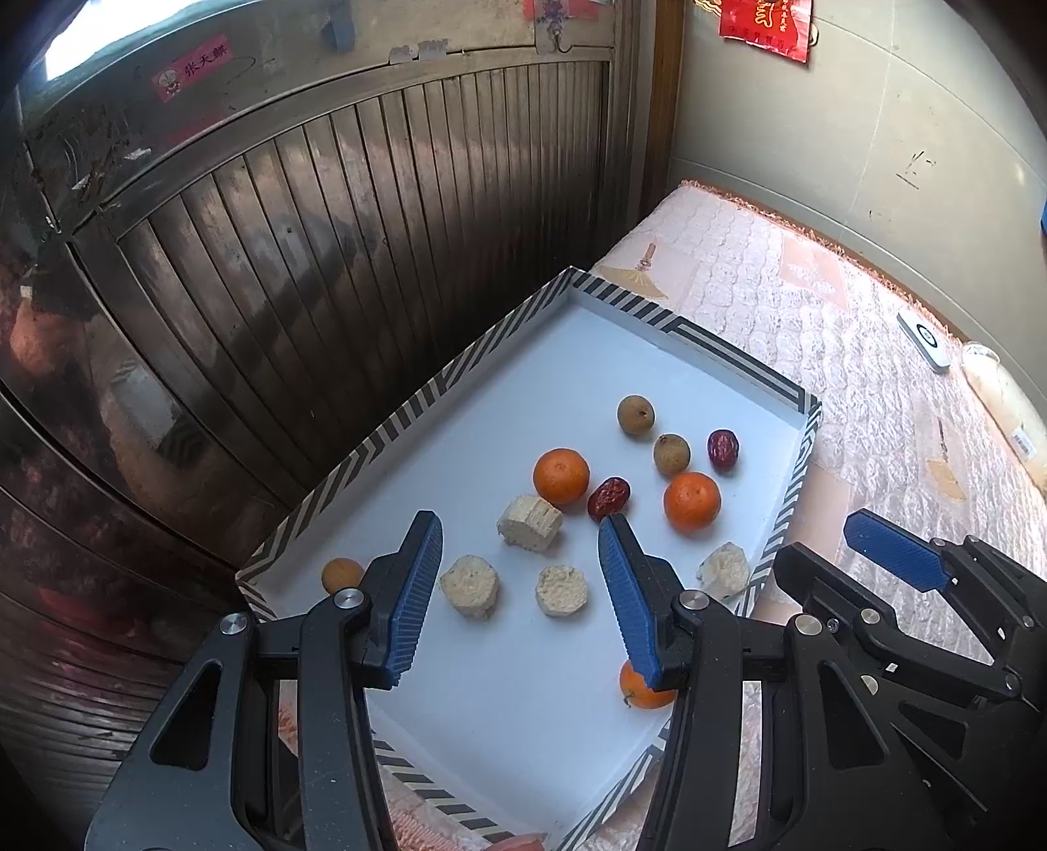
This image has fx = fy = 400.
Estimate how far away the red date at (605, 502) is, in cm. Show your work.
Real size: about 2.9 cm
Edge pixels: (590, 518), (626, 482)
Apparent size = sqrt((626 - 590)^2 + (518 - 482)^2) = 51 px
Distance from the camera = focal length * real size / apparent size = 400 * 2.9 / 51 = 22.7 cm
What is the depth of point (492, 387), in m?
0.283
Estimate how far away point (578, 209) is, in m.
0.544
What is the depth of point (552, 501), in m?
0.222
